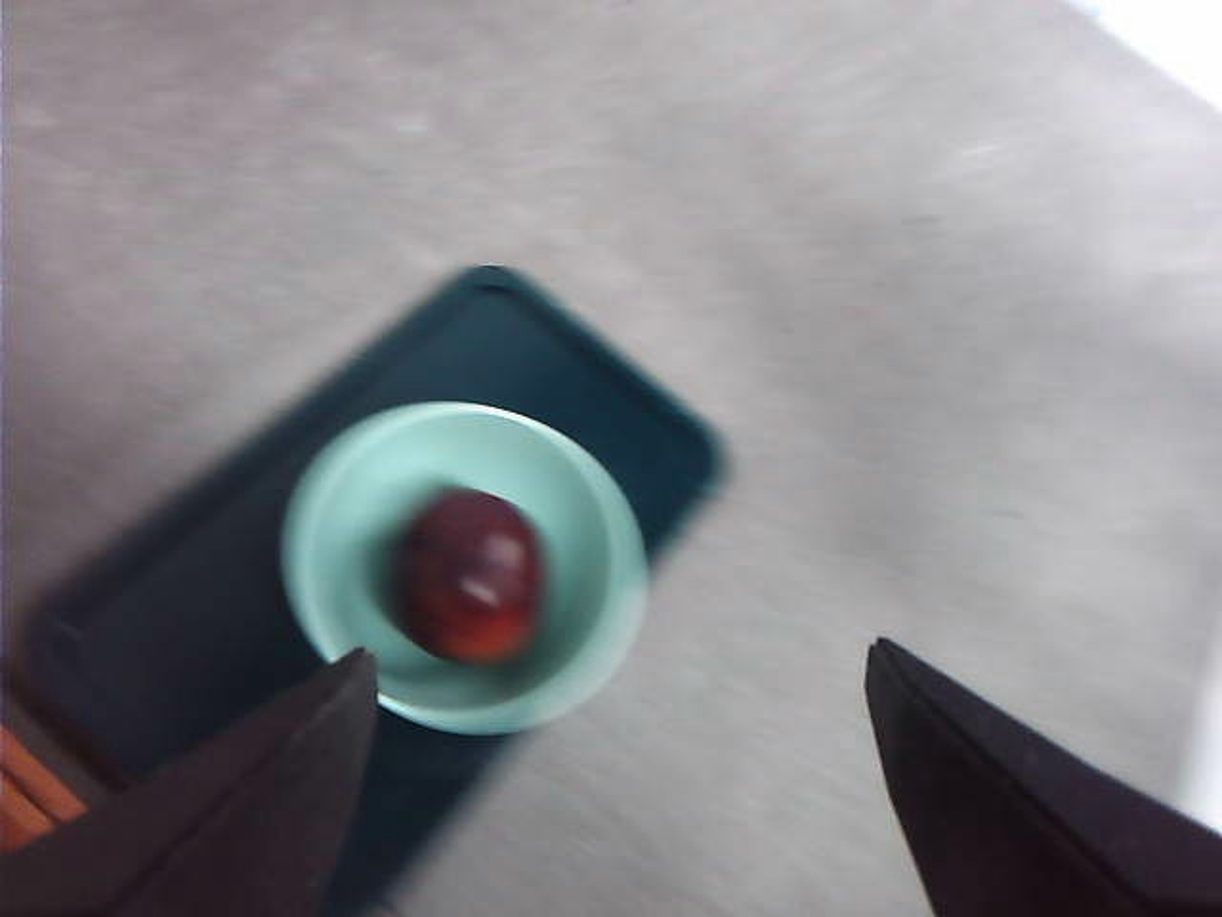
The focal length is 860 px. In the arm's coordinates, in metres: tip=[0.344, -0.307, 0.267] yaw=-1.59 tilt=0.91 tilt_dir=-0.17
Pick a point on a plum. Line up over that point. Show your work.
Plum: pixel (468, 558)
Going straight down, the gripper lands at: (506, 862)
Gap right in the picture ≈ -0.025 m
Gap up in the picture ≈ 0.091 m
Picture right, in the arm's axes = (cos(yaw), sin(yaw)) = (cos(-1.59), sin(-1.59)) = (-0.019, -1.000)
Picture up, in the arm's axes = (-sin(yaw), cos(yaw)) = (1.000, -0.019)
Move = gap right * picture right + gap up * picture up = -0.025 * (-0.019, -1.000) + 0.091 * (1.000, -0.019) = (0.091, 0.023) m
Target = tip + move = (0.344, -0.307) + (0.091, 0.023) = (0.435, -0.284) m
Length of the move = sqrt(0.091^2 + 0.023^2) = 0.094 m
Lined up before the move (within 0.02 m)? 0.094 >= 0.02, so no
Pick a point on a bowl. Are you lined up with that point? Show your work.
Bowl: pixel (375, 476)
Going straight down, the gripper lands at: (506, 862)
Gap right in the picture ≈ -0.064 m
Gap up in the picture ≈ 0.130 m
Picture right, in the arm's axes = (cos(yaw), sin(yaw)) = (cos(-1.59), sin(-1.59)) = (-0.019, -1.000)
Picture up, in the arm's axes = (-sin(yaw), cos(yaw)) = (1.000, -0.019)
Move = gap right * picture right + gap up * picture up = -0.064 * (-0.019, -1.000) + 0.130 * (1.000, -0.019) = (0.131, 0.062) m
Target = tip + move = (0.344, -0.307) + (0.131, 0.062) = (0.475, -0.245) m
Length of the move = sqrt(0.131^2 + 0.062^2) = 0.145 m
Lined up (within 0.02 m)? 0.145 >= 0.02, so no
